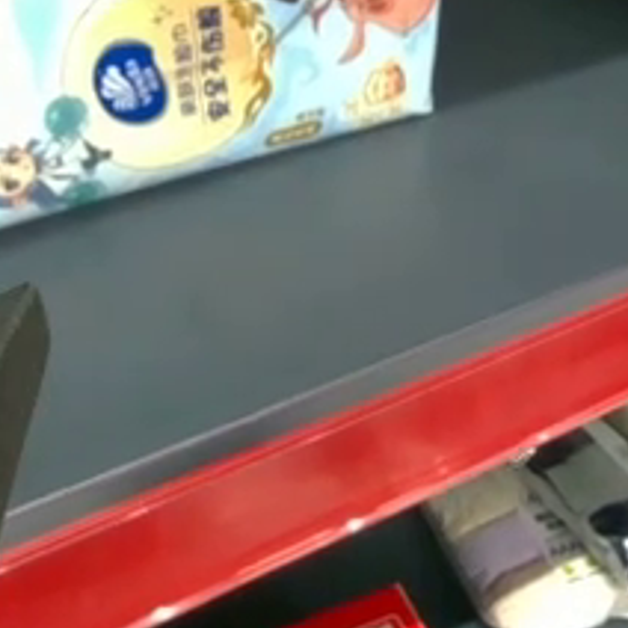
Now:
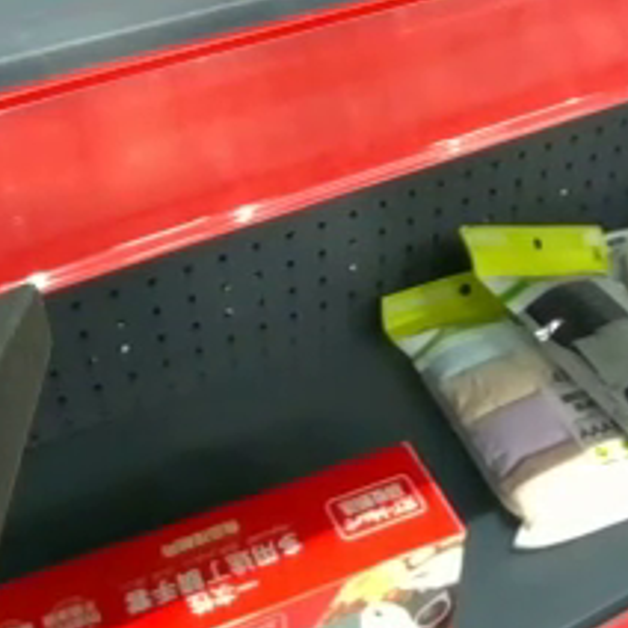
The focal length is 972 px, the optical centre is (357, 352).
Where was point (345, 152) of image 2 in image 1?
[346, 509]
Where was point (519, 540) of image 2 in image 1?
out of view
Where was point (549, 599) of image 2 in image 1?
out of view
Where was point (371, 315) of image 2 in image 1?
hidden
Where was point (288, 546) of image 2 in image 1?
out of view
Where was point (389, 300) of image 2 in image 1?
hidden
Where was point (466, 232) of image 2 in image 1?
hidden
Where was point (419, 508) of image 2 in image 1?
out of view
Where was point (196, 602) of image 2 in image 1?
out of view
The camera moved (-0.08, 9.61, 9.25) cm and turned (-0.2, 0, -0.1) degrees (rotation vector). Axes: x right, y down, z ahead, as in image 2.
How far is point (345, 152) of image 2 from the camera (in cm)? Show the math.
Same point in image 1: (346, 509)
Lens distortion: small
Without the rotation = (346, 509) rotated by (0.2, 0, 0.1) degrees = (346, 506)
Parallax in y = 506 - 152 = 354 px
Pixels from centre = 506 - 352 = 154 px
Depth = (focal length * move down - pixels from centre * move ahead) / parallax = (972 * 9.61 - 154 * 9.25) / 354 = (9340.92 - 1424.5) / 354 = 7916.42 / 354 = 22.4 cm
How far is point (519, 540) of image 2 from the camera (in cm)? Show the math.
Same point in image 1: out of view, so can't triangulate
Depth ~ 61.0 cm
